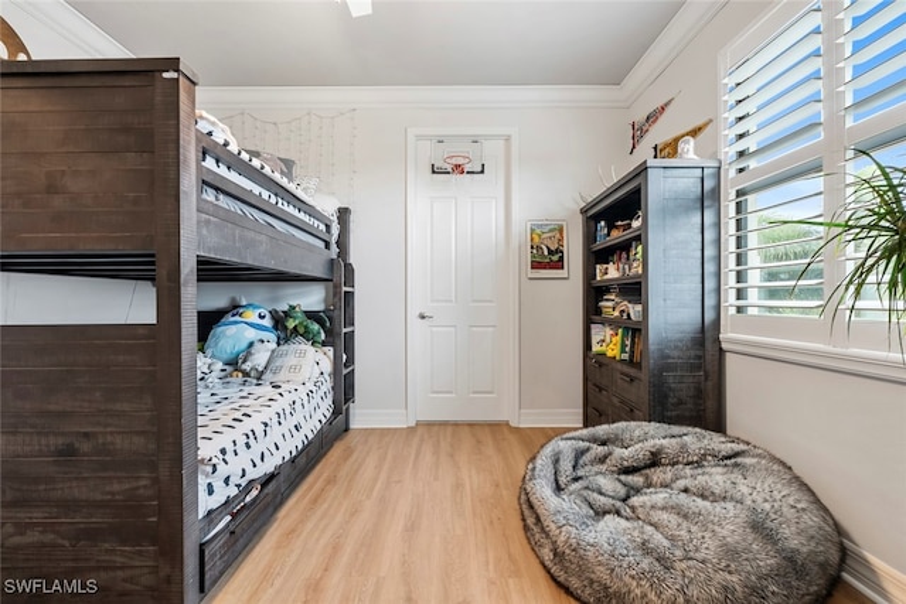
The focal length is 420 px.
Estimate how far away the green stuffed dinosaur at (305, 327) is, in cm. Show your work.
Opposite edges: (283, 325), (328, 325)
Physical span ≈ 31.9 cm
Span in pixels = 328 - 283 = 45 px
Depth = focal length * physical span / span in pixels = 420 * 31.9 / 45 = 297.7 cm
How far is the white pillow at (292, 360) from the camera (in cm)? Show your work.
Opposite edges: (265, 365), (317, 365)
Physical span ≈ 30.6 cm
Span in pixels = 317 - 265 = 52 px
Depth = focal length * physical span / span in pixels = 420 * 30.6 / 52 = 247.2 cm
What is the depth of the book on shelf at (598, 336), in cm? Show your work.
Opposite edges: (598, 323), (598, 354)
Physical span ≈ 21.9 cm
Span in pixels = 354 - 323 = 31 px
Depth = focal length * physical span / span in pixels = 420 * 21.9 / 31 = 296.7 cm
